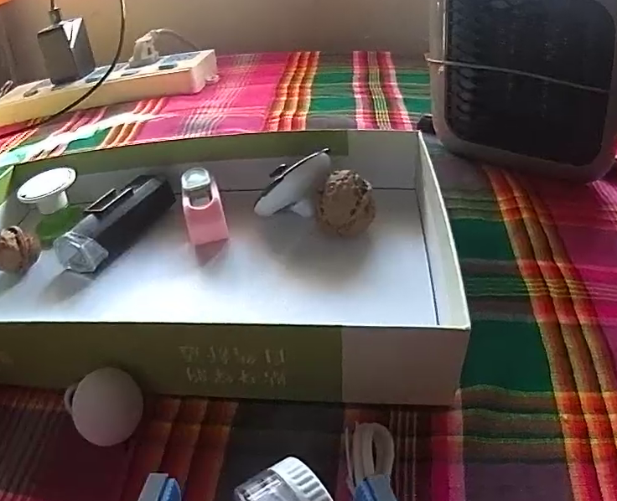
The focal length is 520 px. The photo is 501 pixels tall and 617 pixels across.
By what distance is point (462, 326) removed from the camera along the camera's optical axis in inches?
5.63

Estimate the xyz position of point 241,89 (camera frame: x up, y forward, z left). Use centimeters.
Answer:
(15.2, 46.4, 5.9)

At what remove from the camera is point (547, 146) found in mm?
273

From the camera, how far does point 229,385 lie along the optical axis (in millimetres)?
162

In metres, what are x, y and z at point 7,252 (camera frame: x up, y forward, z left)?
(0.005, 0.227, 0.148)

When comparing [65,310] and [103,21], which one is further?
[103,21]

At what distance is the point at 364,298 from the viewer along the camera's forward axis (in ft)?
0.681

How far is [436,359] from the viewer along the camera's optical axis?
14.8 centimetres

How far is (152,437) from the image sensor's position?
0.159 metres

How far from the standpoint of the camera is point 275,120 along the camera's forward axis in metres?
0.379

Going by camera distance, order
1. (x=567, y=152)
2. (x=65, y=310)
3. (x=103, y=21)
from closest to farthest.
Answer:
(x=65, y=310) → (x=567, y=152) → (x=103, y=21)

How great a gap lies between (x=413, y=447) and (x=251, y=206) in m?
0.161

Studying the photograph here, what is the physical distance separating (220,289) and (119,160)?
116mm

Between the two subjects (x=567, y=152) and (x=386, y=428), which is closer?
(x=386, y=428)

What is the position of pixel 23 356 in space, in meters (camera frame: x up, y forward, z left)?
(-0.035, 0.165, 0.103)

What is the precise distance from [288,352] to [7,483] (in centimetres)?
11.0

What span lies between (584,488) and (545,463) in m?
0.016

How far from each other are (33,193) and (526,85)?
0.894ft

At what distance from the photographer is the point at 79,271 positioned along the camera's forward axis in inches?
9.25

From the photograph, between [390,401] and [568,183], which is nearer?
[390,401]

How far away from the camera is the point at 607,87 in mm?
239

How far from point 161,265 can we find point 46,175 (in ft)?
0.319

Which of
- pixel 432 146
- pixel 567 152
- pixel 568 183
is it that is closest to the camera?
pixel 567 152
